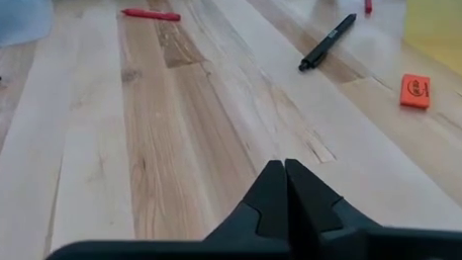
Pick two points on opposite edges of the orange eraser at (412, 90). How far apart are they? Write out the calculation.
True size: about 2.1 cm
Endpoints: (402, 89), (429, 93)
Apparent size = sqrt((429 - 402)^2 + (93 - 89)^2) = 27 px
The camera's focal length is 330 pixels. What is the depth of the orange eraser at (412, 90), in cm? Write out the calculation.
Depth = focal length * true size / apparent size = 330 * 2.1 / 27 = 25.7 cm
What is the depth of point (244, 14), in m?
0.417
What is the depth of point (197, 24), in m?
0.400
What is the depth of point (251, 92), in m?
0.283
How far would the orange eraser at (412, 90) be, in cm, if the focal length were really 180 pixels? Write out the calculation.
Depth = focal length * true size / apparent size = 180 * 2.1 / 27 = 14.0 cm
